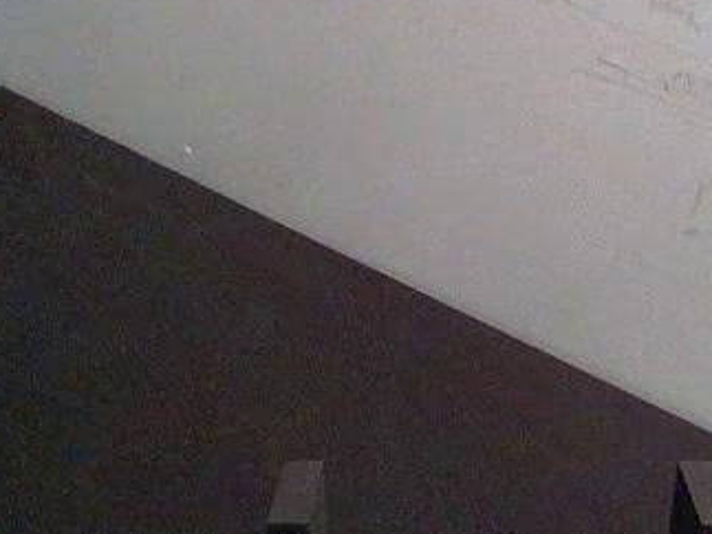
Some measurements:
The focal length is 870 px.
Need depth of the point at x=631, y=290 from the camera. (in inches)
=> 16.4 inches
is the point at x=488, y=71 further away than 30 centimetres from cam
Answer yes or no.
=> yes
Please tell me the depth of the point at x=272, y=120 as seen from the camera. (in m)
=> 0.458 metres
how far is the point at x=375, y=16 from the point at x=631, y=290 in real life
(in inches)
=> 7.2 inches
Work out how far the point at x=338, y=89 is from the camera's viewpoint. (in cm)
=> 43.6 centimetres
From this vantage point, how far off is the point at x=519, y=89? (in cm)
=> 39.9 centimetres
